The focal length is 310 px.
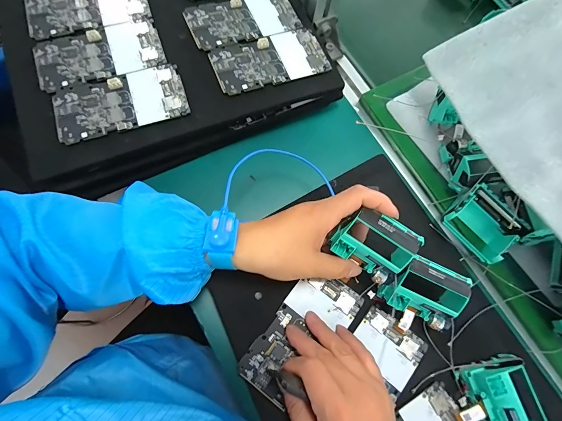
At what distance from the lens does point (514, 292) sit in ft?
1.12

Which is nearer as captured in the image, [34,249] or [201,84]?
[34,249]

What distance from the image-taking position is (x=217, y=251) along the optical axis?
0.25m

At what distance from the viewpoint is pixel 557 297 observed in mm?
334

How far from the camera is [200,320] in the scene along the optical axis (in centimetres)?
32.5

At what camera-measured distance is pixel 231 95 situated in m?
0.34

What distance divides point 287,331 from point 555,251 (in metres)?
0.30

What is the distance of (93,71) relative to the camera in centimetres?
33.3

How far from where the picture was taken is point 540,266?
13.36 inches

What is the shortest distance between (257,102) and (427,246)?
25.8 centimetres

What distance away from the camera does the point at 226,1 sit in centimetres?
37.6

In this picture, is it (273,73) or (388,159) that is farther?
(388,159)

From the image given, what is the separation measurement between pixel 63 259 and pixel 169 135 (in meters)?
0.15

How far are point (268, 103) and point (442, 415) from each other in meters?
0.36

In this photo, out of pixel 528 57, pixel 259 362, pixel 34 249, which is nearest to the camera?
pixel 34 249

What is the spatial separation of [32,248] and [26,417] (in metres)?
0.12

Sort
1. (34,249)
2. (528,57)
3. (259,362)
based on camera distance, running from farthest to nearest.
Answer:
1. (528,57)
2. (259,362)
3. (34,249)

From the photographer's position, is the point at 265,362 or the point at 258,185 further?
the point at 258,185

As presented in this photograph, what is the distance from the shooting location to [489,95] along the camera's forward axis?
1.079ft

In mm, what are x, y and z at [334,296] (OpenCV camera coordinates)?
(55, 89, 320)

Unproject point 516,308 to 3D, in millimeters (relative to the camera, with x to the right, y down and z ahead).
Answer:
(265, 110, 348)

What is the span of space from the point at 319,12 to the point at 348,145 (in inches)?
6.79

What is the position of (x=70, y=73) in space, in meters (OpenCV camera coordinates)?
(-0.227, -0.148, 0.331)
